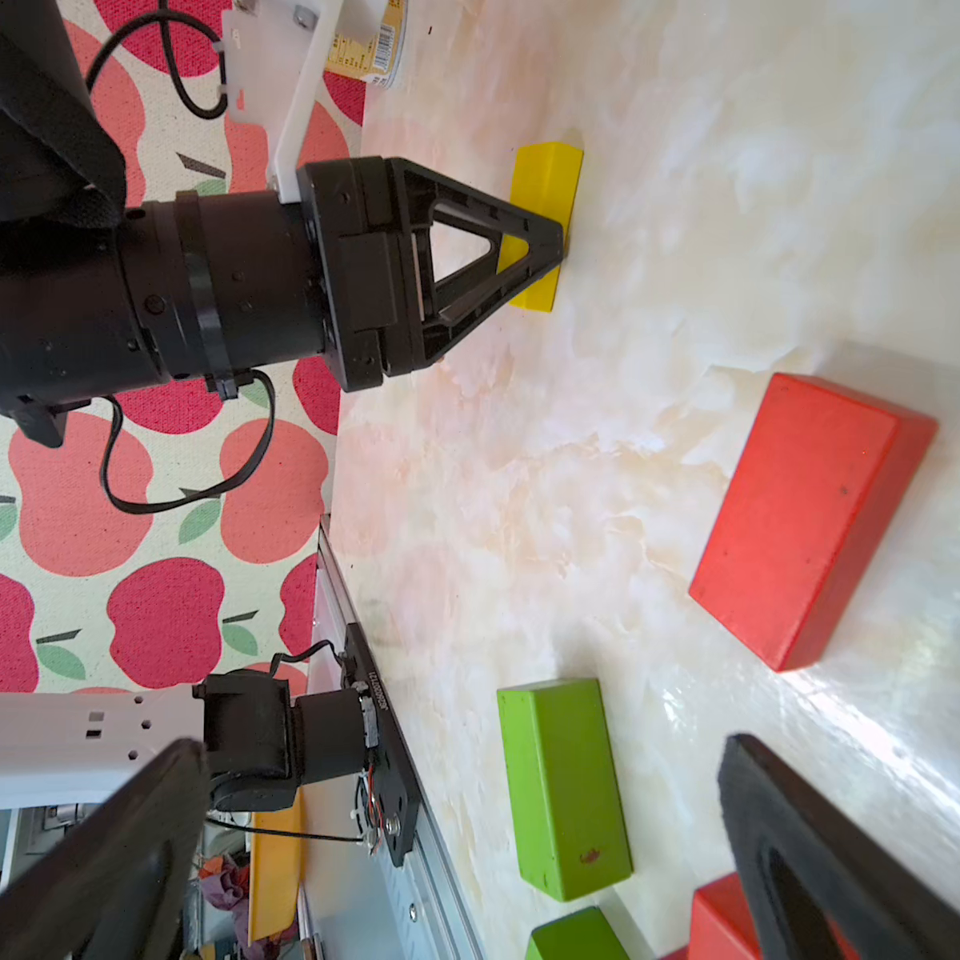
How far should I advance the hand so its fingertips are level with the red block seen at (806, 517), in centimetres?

4.0 centimetres

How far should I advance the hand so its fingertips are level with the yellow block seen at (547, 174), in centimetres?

17.8 centimetres

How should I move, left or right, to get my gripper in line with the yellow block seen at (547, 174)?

right

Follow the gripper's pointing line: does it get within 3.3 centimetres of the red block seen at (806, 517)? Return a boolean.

false

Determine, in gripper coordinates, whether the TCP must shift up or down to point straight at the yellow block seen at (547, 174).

up

